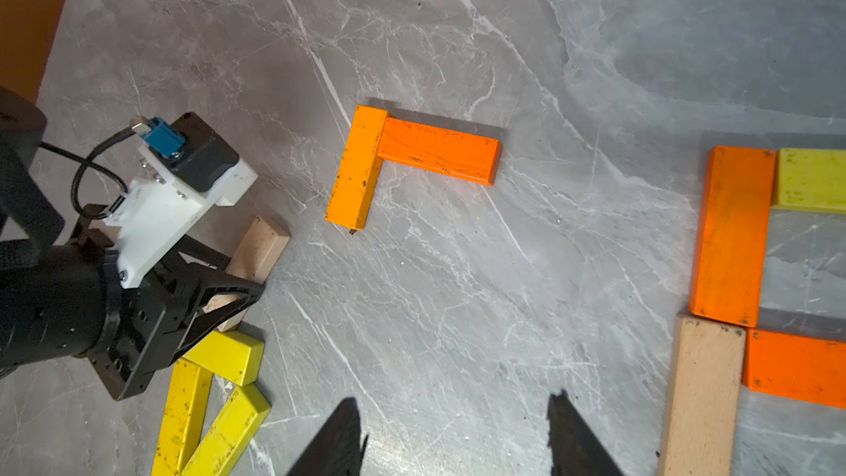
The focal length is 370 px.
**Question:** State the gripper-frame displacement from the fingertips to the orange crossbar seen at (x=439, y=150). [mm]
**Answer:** 14 to the left, 2 up, 193 forward

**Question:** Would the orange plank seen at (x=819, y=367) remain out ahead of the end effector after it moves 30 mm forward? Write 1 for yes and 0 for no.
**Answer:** 1

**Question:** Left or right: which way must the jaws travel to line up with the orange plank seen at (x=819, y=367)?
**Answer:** right

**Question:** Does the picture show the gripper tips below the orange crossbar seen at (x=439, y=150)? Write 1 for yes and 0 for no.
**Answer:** 1

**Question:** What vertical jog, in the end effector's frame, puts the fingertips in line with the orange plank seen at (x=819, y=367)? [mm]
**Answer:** 60 down

